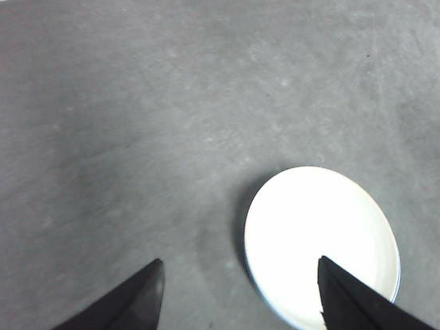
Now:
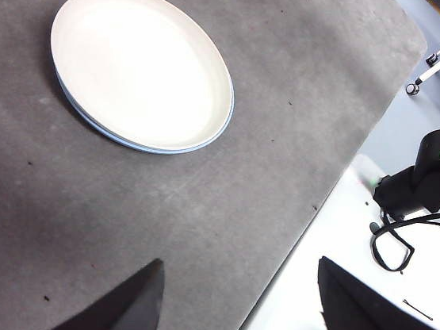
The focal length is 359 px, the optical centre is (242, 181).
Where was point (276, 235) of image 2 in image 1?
out of view
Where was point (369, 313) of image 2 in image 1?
on the gripper
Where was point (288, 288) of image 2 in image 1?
out of view
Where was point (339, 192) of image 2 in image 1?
out of view
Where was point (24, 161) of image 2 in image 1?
[208, 322]
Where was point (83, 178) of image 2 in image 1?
out of view
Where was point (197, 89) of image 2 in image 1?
[361, 257]
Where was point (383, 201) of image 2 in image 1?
out of view
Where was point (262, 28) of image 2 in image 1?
[437, 186]
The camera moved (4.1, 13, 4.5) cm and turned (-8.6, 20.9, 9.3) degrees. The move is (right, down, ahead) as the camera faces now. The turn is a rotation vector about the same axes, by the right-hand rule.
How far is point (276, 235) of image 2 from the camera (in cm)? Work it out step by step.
Match in image 1: out of view, so can't triangulate
Depth ≈ 43.4 cm
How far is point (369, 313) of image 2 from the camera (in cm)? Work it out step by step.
Match in image 1: it moves with the camera, so can't triangulate
Depth ≈ 8.4 cm
